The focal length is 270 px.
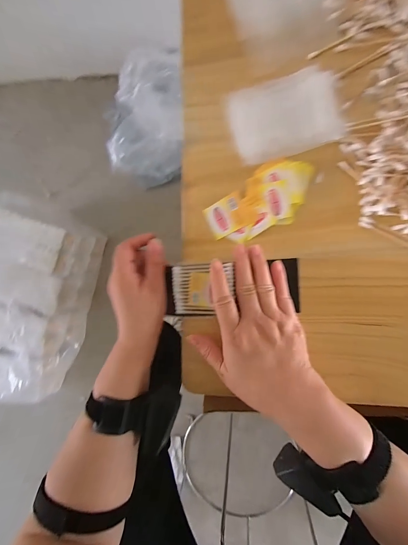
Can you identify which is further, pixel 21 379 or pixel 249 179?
pixel 21 379

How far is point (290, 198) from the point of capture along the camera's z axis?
0.294m

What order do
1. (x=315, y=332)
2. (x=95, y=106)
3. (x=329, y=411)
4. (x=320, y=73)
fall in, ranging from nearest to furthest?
(x=329, y=411) → (x=320, y=73) → (x=315, y=332) → (x=95, y=106)

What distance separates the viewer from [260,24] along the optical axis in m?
0.303

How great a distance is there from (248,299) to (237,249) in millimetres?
55

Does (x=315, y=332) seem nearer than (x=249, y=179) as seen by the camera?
No

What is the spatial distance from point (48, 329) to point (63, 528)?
54.6 centimetres

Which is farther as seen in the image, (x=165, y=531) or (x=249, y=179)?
(x=165, y=531)

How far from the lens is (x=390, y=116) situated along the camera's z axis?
26.8 centimetres

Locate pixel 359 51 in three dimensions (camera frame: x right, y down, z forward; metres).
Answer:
(0.170, -0.239, 0.295)

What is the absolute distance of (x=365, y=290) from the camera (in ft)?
1.069

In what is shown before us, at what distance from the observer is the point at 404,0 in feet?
0.906

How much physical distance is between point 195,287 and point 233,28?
0.978ft

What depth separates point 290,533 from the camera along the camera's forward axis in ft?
2.612

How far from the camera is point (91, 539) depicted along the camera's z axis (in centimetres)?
27.3

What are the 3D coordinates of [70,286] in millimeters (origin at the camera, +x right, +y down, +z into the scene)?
(-373, 40, 755)

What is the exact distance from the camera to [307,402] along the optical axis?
0.824 feet

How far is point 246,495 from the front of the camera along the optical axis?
795 mm

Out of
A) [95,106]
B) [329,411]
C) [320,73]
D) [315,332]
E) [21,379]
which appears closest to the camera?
[329,411]

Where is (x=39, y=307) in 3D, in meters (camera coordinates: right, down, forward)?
(-0.444, 0.097, 0.730)

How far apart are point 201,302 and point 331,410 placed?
6.56 inches

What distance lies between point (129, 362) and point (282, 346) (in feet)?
0.538

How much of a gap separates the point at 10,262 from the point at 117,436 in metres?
0.588
